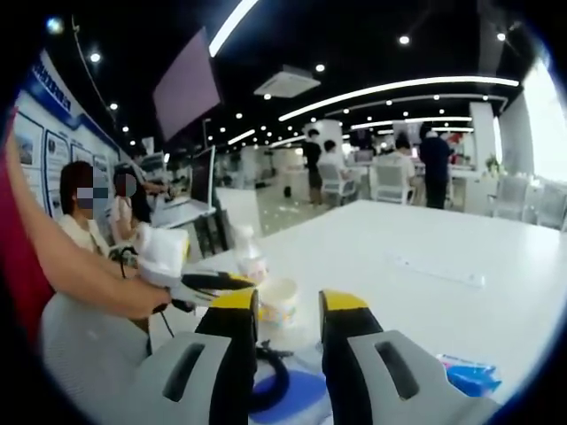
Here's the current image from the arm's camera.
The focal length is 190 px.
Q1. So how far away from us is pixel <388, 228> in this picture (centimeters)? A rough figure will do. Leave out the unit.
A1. 66

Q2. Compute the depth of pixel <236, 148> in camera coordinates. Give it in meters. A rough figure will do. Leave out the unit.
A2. 4.90

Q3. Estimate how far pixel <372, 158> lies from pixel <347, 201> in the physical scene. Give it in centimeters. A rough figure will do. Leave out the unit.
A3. 102

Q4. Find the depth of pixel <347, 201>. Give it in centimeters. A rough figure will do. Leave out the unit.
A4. 324

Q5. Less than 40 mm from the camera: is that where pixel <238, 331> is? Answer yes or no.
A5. No.

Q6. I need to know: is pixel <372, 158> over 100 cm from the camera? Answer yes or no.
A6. Yes.

